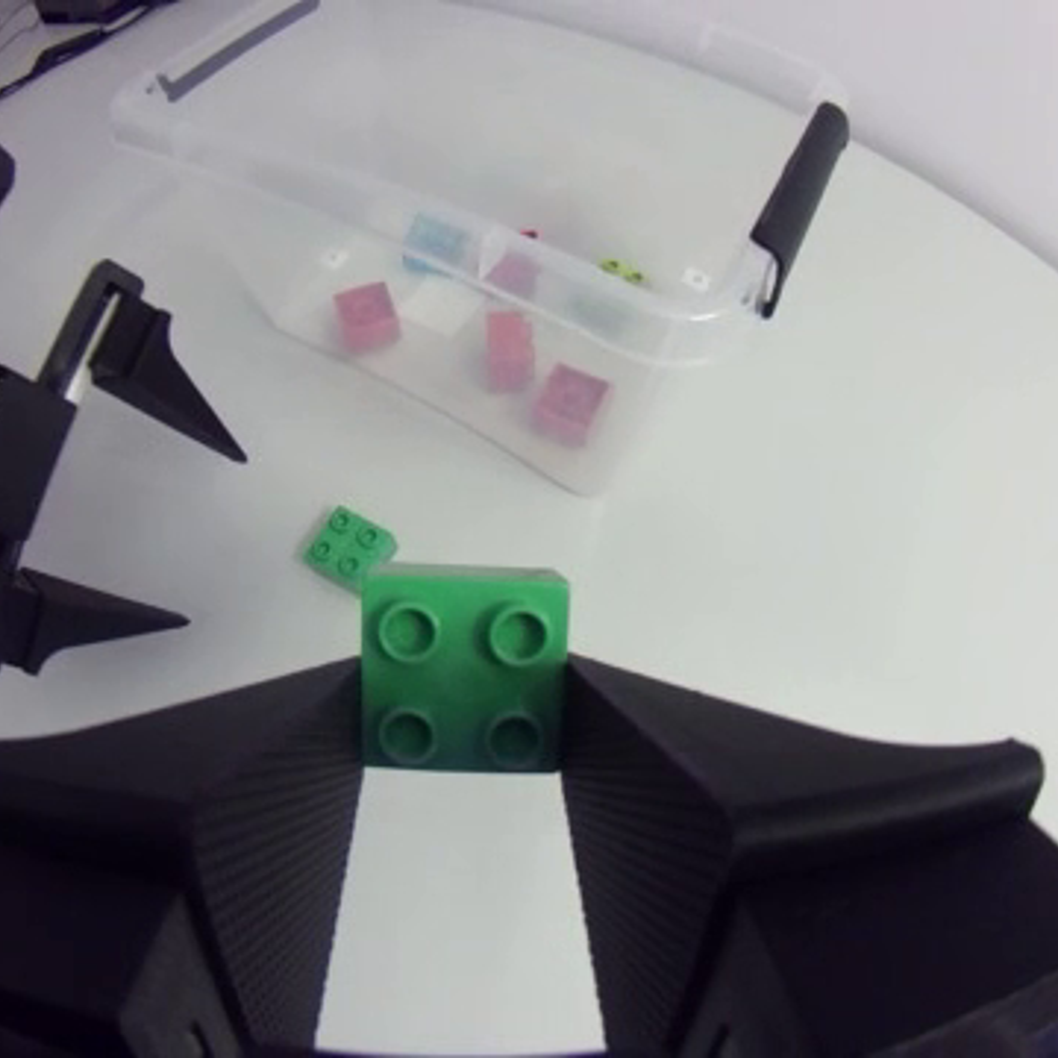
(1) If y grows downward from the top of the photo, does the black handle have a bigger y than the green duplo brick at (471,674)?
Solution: No
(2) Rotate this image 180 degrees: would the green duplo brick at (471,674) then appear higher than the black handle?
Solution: Yes
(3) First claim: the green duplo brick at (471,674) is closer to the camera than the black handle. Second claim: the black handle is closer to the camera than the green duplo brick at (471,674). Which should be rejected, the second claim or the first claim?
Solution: The second claim
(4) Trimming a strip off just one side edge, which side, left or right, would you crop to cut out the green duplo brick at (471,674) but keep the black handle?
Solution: Left
